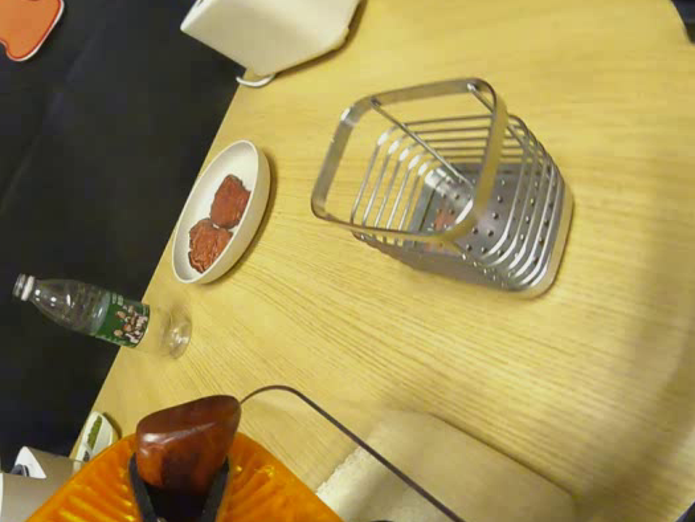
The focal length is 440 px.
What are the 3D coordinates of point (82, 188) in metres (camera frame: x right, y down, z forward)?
(-0.443, -0.142, 0.611)

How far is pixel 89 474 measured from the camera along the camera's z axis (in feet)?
0.278

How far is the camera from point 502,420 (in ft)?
0.622

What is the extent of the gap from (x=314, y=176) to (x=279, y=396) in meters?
0.233

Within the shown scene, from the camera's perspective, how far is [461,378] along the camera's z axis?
219mm

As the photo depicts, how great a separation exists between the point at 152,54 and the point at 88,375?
0.722 meters

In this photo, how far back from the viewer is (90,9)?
20.93 inches

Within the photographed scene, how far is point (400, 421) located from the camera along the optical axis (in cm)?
22.1

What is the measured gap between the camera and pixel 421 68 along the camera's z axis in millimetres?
332

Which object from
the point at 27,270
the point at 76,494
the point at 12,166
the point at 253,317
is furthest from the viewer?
the point at 27,270

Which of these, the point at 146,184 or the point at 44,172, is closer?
the point at 44,172

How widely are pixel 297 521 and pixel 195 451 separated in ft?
0.111

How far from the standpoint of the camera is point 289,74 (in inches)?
21.39

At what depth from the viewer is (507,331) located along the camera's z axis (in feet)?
0.691

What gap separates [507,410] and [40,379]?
2.685 ft

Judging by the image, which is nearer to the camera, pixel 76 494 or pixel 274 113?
pixel 76 494

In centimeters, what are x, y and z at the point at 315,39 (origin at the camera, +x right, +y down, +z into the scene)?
(-1.3, -26.7, 40.7)
